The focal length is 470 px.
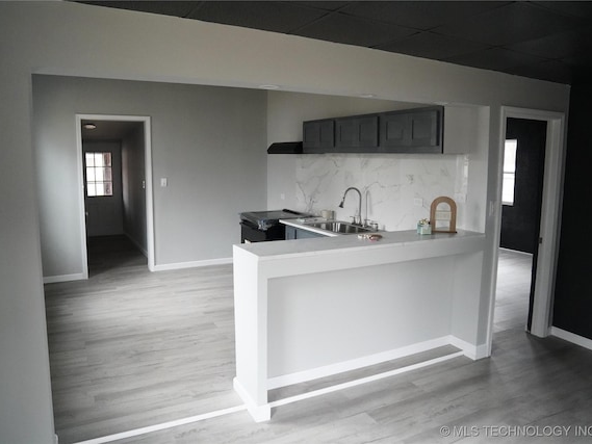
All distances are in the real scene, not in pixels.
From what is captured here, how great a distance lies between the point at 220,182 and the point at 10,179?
15.5ft

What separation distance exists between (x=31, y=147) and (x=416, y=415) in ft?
8.86

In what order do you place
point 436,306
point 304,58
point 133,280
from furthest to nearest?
point 133,280 → point 436,306 → point 304,58

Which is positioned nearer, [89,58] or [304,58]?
[89,58]

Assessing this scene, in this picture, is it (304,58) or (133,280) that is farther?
(133,280)

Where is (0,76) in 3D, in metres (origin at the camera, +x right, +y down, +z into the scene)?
(-1.29, -0.63, 2.06)

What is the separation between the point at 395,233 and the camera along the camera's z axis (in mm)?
3818

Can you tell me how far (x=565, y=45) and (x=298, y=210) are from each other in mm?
4176

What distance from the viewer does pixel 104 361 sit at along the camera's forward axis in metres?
3.78

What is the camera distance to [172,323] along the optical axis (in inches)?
181

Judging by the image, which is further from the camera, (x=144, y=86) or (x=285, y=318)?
(x=144, y=86)

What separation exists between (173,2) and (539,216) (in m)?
3.67

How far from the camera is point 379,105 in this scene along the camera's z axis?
4739 millimetres

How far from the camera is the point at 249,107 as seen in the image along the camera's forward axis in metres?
6.87

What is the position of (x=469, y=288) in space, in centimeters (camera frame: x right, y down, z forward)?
(145, 56, 394)

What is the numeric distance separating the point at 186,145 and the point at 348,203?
2496mm

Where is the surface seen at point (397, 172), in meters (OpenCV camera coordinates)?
(1.02, -0.50, 4.73)

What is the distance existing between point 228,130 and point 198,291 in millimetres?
2444

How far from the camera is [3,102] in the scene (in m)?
2.08

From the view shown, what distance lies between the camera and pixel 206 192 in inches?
266

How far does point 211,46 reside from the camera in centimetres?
245

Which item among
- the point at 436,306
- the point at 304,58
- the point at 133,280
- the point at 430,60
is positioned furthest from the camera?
the point at 133,280

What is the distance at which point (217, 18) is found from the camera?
2357mm
